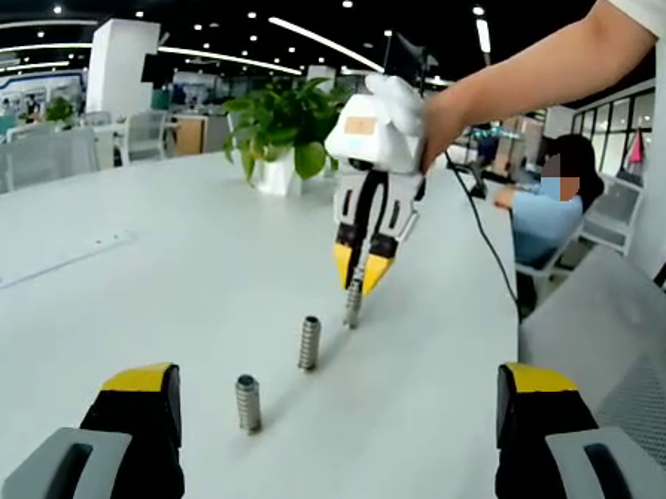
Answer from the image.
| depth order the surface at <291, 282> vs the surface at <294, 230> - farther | surface at <294, 230> |
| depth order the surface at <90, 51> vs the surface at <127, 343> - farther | surface at <90, 51> |
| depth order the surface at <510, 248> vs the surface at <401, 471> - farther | surface at <510, 248> |
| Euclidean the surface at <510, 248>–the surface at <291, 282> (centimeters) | 53 |
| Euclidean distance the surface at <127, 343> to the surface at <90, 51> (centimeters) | 684 |
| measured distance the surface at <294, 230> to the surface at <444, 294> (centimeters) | 29 |
